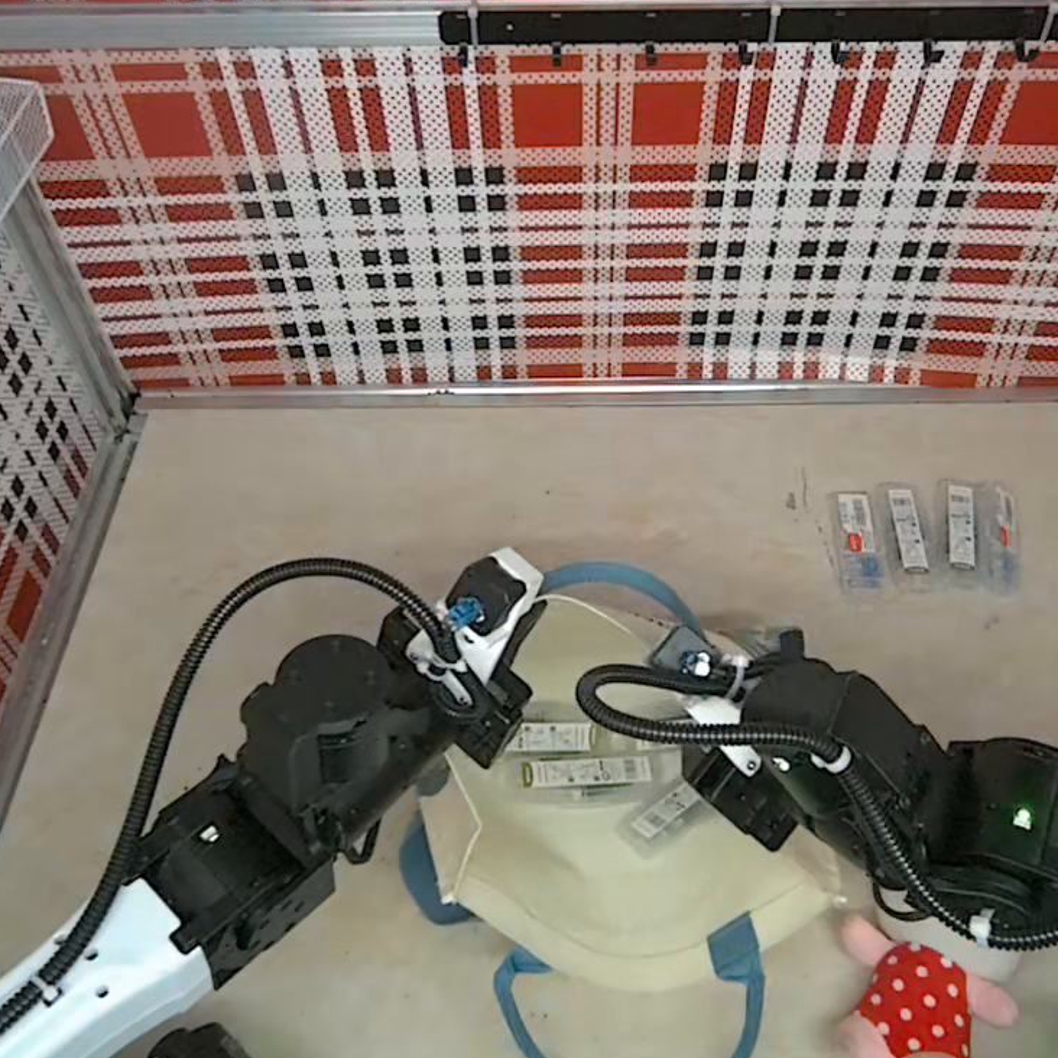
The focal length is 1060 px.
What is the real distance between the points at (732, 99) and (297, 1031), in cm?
88.8
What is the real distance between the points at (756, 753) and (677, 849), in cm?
37.5
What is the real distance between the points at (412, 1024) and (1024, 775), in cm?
53.5
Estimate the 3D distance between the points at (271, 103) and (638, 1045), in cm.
87.3
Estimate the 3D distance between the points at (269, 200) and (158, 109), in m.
0.133
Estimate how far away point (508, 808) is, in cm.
87.4
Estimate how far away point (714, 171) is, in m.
1.069
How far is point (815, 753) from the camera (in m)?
0.490
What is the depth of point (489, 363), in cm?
127.8
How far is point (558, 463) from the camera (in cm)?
118.0
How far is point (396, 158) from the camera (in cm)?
105.0
